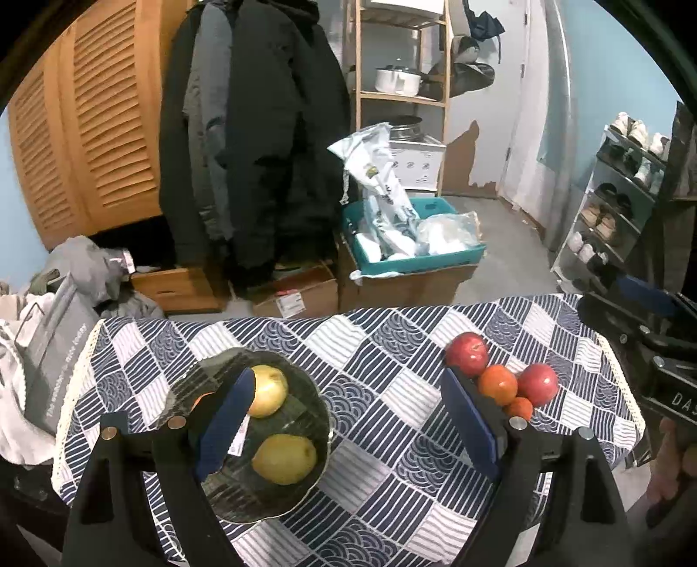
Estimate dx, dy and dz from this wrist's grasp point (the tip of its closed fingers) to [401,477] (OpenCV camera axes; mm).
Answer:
(67, 188, 134)

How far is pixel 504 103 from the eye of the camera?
4.008 feet

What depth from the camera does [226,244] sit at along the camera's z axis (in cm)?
63.7

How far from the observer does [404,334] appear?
1.396 feet

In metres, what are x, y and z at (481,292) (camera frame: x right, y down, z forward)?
(0.577, -0.007, 1.047)

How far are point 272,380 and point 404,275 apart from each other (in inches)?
16.45

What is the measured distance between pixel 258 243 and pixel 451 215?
0.482 m

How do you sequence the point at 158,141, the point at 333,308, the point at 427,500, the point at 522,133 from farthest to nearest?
the point at 522,133
the point at 333,308
the point at 158,141
the point at 427,500

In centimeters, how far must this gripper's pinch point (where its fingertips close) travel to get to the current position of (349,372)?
25.3

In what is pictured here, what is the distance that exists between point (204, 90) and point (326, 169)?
348mm

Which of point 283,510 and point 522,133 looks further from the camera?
point 522,133

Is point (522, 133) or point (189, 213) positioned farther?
point (522, 133)

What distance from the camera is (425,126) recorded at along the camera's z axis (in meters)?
0.901

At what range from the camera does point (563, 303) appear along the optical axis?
0.466m

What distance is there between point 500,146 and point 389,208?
1557 millimetres

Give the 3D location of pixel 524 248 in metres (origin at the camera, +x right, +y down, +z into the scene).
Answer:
(1.049, -0.267, 1.310)

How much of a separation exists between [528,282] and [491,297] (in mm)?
303

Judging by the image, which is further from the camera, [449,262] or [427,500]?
[449,262]

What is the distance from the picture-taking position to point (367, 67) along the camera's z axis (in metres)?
0.716

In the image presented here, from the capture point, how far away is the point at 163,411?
0.304m

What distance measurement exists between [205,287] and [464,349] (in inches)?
31.35

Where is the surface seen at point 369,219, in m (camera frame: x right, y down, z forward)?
(0.055, -0.184, 0.641)

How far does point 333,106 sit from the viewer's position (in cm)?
53.8

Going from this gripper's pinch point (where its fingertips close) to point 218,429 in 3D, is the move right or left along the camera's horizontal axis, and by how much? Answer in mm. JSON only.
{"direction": "left", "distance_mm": 42}

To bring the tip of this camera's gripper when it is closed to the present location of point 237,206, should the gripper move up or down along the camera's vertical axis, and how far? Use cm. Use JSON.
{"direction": "up", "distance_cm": 22.5}

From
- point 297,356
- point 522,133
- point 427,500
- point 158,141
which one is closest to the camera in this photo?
point 427,500

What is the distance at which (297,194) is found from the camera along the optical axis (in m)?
0.644
